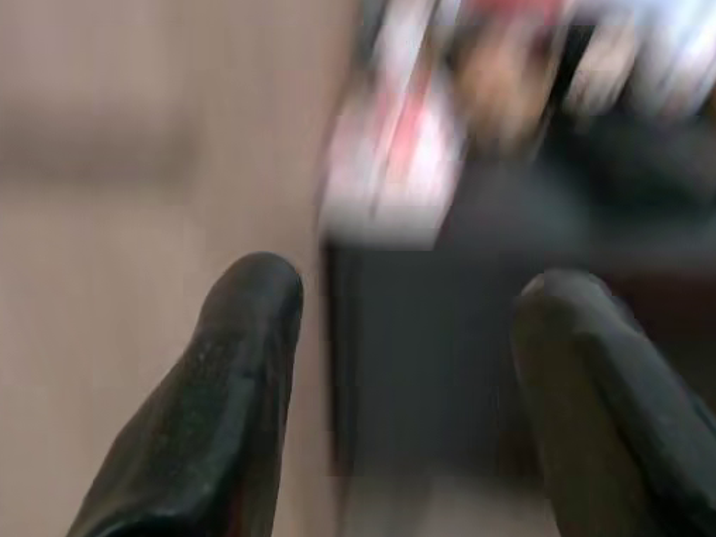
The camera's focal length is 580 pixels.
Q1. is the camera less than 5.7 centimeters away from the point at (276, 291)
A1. No

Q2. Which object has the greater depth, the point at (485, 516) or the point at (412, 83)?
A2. The point at (485, 516)

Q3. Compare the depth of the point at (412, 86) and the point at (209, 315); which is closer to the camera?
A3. The point at (209, 315)

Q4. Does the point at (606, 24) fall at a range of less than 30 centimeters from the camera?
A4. No

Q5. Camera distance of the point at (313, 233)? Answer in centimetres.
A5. 42.6 centimeters

